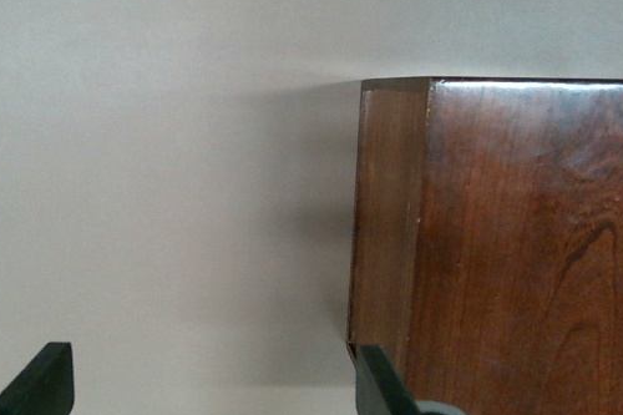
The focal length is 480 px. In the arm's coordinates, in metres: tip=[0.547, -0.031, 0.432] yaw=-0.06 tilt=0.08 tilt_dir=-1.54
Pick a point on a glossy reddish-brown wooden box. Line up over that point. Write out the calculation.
Glossy reddish-brown wooden box: at (496, 263)
Where the gripper would land: (233, 179)
Offset right in the image ~ 0.221 m
Offset up in the image ~ -0.044 m
Image right, in the arm's axes = (cos(yaw), sin(yaw)) = (cos(-0.06), sin(-0.06)) = (0.998, -0.060)
Image up, in the arm's axes = (-sin(yaw), cos(yaw)) = (0.060, 0.998)
Move = offset right * image right + offset up * image up = 0.221 * (0.998, -0.060) + (-0.044) * (0.060, 0.998) = (0.218, -0.057) m
Goal = tip + move = (0.547, -0.031) + (0.218, -0.057) = (0.765, -0.088) m
Distance to move = sqrt(0.218**2 + (-0.057)**2) = 0.225 m
Already lined up (within 0.02 m)? 0.225 >= 0.02, so no
